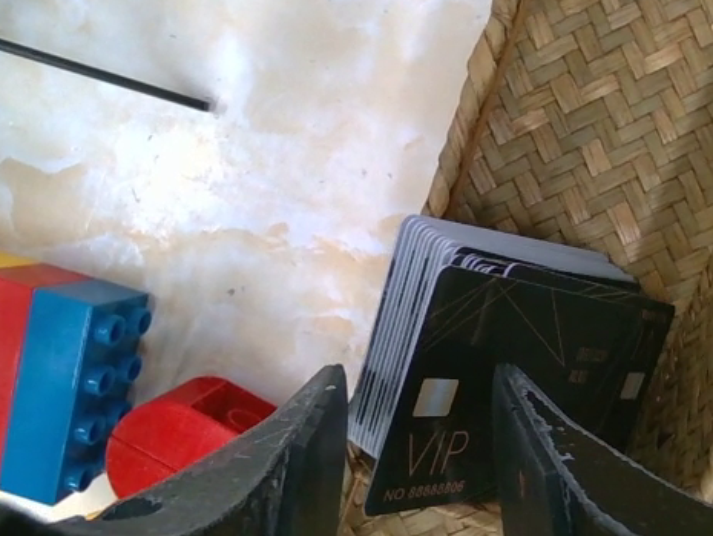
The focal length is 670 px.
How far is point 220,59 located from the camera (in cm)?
22.1

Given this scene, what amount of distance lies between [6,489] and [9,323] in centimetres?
5.1

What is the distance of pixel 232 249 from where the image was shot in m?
0.225

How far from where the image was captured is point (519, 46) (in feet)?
0.660

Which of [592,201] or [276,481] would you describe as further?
[592,201]

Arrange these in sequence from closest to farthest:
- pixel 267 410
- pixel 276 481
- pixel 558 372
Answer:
1. pixel 276 481
2. pixel 558 372
3. pixel 267 410

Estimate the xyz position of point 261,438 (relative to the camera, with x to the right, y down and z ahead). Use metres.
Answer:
(-0.014, 0.025, 0.100)

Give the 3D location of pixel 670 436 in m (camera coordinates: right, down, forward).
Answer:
(0.082, 0.044, 0.163)

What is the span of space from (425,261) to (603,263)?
0.239ft

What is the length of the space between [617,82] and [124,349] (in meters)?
0.176

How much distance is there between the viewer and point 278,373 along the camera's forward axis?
8.88 inches

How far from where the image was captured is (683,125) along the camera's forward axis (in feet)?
0.632

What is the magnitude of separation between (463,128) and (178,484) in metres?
0.137

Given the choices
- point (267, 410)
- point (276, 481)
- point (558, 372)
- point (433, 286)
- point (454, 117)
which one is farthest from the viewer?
point (267, 410)

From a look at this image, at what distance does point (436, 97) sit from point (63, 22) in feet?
0.410

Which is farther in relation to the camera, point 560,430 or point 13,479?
point 13,479

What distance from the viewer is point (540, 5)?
199 millimetres

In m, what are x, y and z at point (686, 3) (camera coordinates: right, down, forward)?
(0.099, -0.080, 0.190)

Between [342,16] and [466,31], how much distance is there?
0.039 m

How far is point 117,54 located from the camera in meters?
0.228

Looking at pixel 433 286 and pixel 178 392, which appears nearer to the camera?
pixel 433 286

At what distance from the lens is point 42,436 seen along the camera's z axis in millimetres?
208

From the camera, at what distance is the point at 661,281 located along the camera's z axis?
19.6 cm
